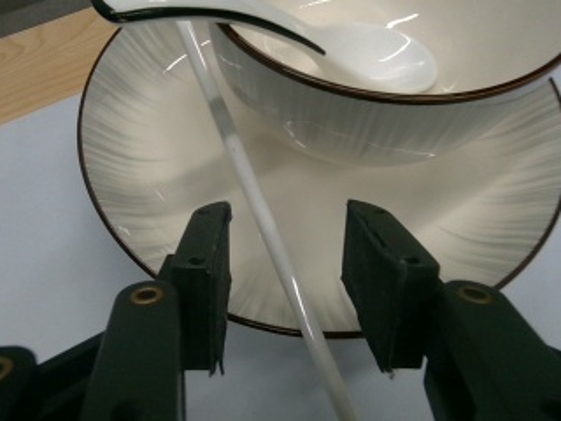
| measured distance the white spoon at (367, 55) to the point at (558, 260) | 0.108 metres. |
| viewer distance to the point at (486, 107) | 0.100 metres. |
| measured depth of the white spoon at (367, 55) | 0.157 metres. |
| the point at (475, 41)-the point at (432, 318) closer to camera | The point at (432, 318). |
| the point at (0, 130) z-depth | 0.171 metres. |
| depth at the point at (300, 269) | 0.139 metres. |
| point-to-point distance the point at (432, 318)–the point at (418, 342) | 0.007 metres. |
